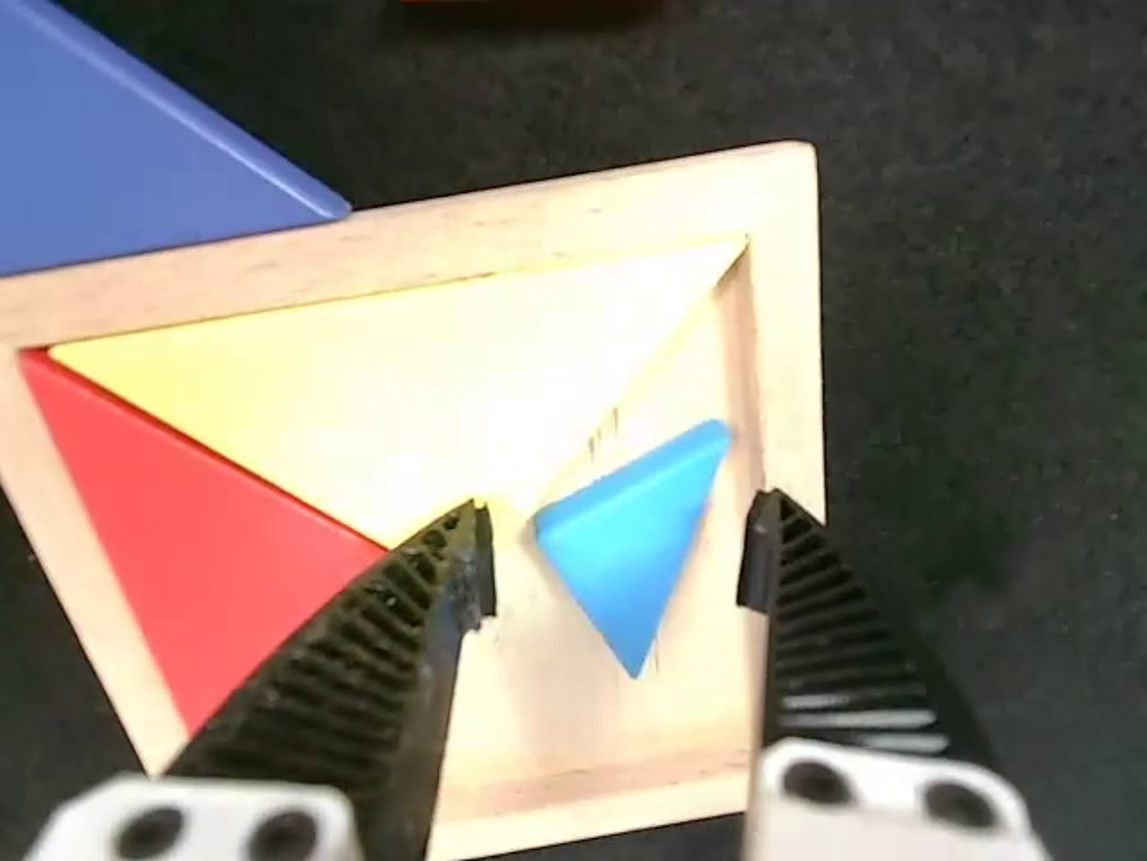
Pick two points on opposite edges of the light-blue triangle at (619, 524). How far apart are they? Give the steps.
Real size ~ 2.4 cm
Opposite edges: (560, 500), (689, 553)
Size in the image = sqrt((689 - 560)**2 + (553 - 500)**2) = 139 px
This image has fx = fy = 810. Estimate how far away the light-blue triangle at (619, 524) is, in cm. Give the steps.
Depth = focal length * real size / size in the image = 810 * 2.4 / 139 = 14.0 cm
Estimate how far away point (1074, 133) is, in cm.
12.8
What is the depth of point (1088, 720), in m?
0.18
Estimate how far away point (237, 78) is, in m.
0.11
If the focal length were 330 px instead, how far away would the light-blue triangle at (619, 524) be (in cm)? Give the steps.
Depth = focal length * real size / size in the image = 330 * 2.4 / 139 = 5.7 cm
